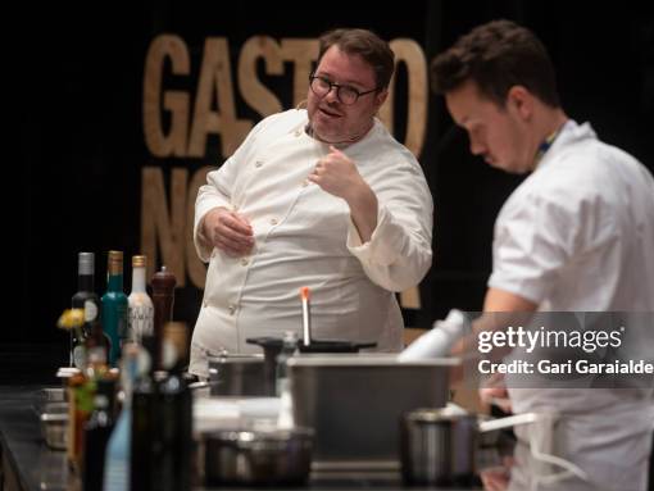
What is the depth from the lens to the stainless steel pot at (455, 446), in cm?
363.9
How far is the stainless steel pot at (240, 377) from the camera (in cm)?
507.5
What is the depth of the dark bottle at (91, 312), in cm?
595.1
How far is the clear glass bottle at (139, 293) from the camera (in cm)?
608.8
